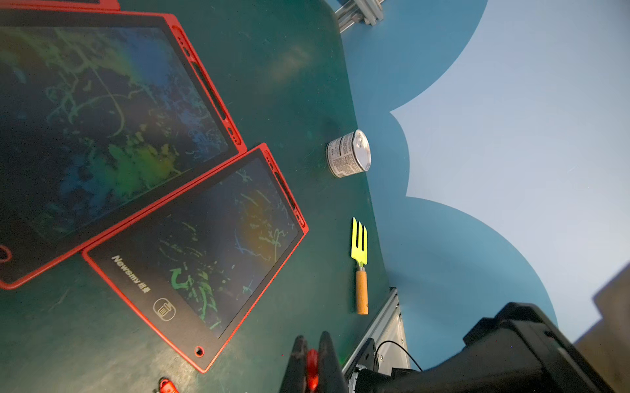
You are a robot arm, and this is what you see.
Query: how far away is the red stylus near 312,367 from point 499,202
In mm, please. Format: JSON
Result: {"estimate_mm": 561}
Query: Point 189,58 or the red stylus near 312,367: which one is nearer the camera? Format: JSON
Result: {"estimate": "red stylus near 312,367"}
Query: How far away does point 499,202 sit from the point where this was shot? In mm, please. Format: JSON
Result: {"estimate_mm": 467}
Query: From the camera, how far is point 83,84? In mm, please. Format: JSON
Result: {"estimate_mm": 167}
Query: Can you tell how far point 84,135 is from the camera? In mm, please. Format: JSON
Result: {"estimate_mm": 164}
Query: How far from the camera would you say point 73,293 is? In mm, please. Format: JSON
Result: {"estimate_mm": 151}
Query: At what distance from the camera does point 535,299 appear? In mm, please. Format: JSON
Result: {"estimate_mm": 464}
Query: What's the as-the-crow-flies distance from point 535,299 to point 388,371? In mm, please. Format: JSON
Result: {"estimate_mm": 347}
